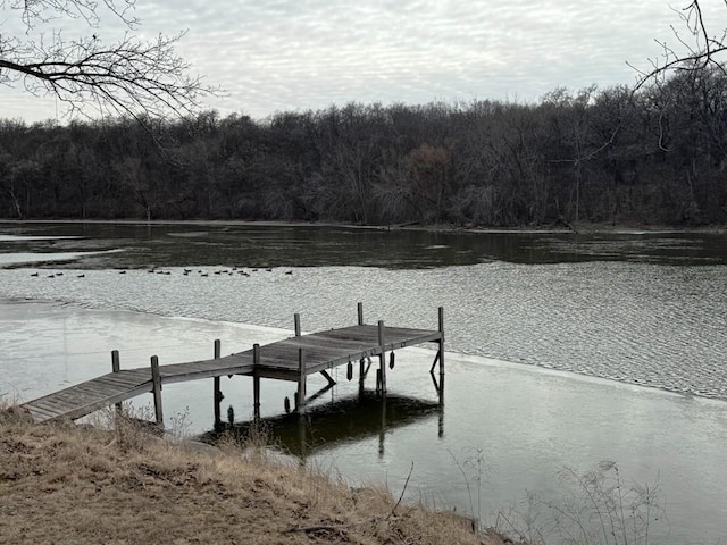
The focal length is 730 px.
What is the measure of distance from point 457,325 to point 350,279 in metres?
12.2

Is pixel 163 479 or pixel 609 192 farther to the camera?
pixel 609 192

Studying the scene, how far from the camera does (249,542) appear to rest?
594 centimetres

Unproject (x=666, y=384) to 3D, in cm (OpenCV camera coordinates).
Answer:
(623, 230, 1511)

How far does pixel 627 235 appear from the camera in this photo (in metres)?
61.8

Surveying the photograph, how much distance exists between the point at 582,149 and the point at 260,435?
220 feet

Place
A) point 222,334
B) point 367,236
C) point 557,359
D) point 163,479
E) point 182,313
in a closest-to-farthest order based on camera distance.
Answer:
point 163,479, point 557,359, point 222,334, point 182,313, point 367,236

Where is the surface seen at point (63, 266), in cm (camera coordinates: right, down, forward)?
(-1673, -35, 4088)

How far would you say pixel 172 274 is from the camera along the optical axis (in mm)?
36688

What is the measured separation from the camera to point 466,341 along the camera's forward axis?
19.6 m

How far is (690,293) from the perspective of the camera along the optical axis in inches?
1063

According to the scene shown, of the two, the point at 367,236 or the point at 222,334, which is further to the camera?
the point at 367,236

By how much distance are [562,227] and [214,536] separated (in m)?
67.5

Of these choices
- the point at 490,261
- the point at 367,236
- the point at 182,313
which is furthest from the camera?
the point at 367,236

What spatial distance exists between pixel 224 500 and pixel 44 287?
91.2 feet

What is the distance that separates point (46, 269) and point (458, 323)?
85.2ft

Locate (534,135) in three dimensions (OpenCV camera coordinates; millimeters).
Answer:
(17753, -14214, 76250)

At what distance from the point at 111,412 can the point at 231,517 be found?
5.95 metres

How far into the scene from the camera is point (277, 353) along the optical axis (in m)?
14.8

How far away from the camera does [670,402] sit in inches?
549

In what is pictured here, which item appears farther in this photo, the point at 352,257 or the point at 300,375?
the point at 352,257

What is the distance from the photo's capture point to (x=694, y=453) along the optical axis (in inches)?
448

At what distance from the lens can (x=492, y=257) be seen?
1722 inches
